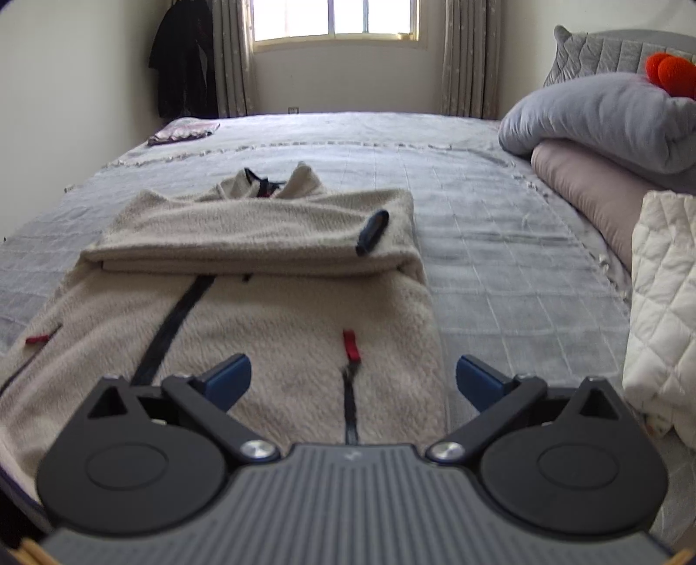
the small folded cloth at (x=185, y=130) observed depth ... 120.4 cm
the bed at (x=500, y=243) observed depth ... 47.1 cm
the dark cuff at (x=372, y=226) observed depth ... 37.7 cm
the black zip at (x=173, y=317) observed depth ... 32.3 cm
the fleece at (x=270, y=347) observed depth ... 28.9 cm
the point at (x=161, y=334) observed depth ... 30.2 cm
nearer item, the point at (x=511, y=332) vs the point at (x=183, y=69) ... the point at (x=511, y=332)
